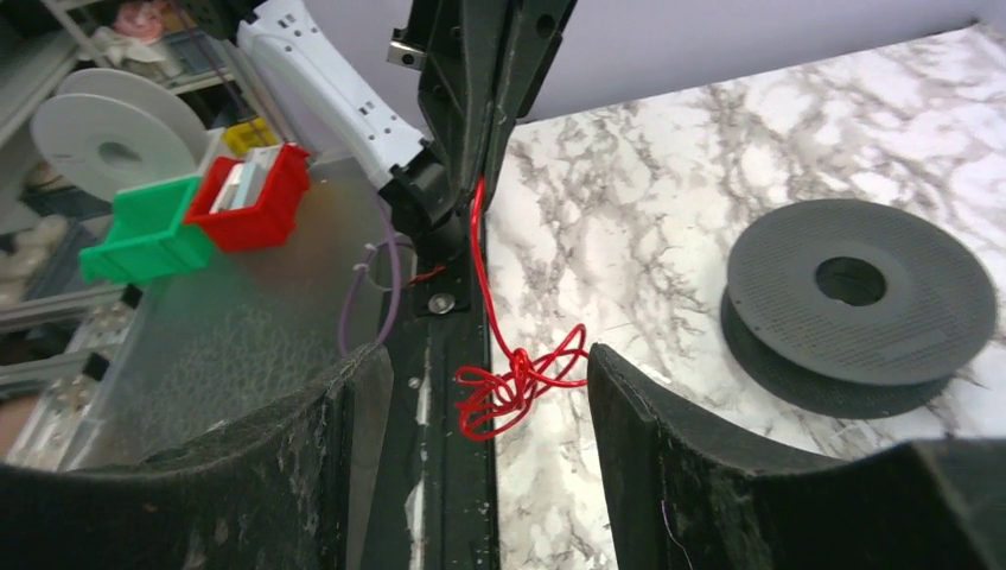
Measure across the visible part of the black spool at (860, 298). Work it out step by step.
Real size ~ 20.2 cm
Edge pixels: (839, 417), (878, 204)
Apparent size = sqrt((878 - 839)**2 + (417 - 204)**2) = 217 px
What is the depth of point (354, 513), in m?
0.111
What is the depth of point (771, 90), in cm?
71.5
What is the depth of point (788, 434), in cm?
43.6
